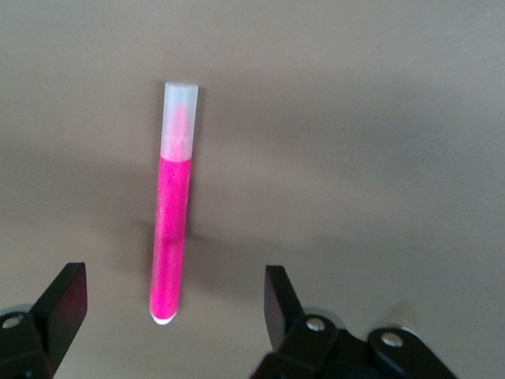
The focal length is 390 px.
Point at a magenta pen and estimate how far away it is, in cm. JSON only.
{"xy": [170, 219], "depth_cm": 19.5}
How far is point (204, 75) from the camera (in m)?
0.182
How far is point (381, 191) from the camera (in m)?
0.193
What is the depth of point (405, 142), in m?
0.185
